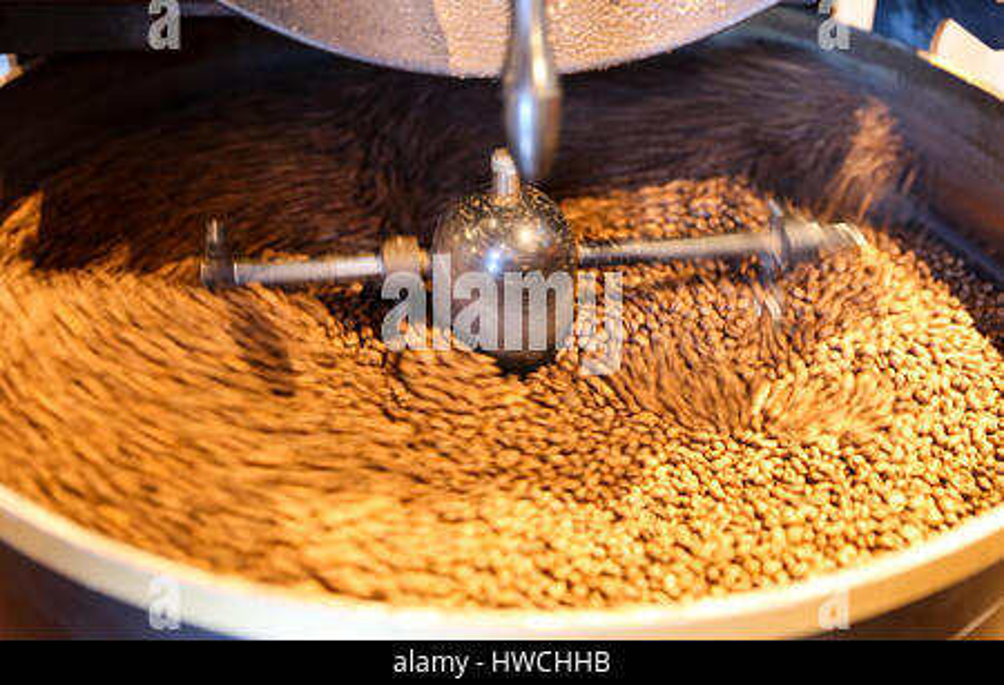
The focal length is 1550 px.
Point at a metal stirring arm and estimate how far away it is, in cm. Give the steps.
Pixel: (592, 255)
Edges: (204, 268), (860, 242)
Span in pixels = √((860 − 204)² + (268 − 242)²) = 657 px
Real span ≈ 47.3 cm
Distance = focal length × real span ÷ span in pixels = 1550 × 47.3 ÷ 657 = 111.6 cm
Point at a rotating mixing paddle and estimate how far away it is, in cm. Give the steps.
Pixel: (520, 257)
Edges: (204, 275), (860, 244)
Span in pixels = √((860 − 204)² + (275 − 244)²) = 657 px
Real span ≈ 44.8 cm
Distance = focal length × real span ÷ span in pixels = 1550 × 44.8 ÷ 657 = 105.7 cm
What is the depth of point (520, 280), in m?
1.042
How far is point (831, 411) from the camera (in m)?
1.036
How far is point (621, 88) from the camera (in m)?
1.336
